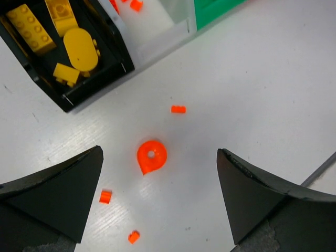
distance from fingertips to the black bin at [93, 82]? 18.9 centimeters
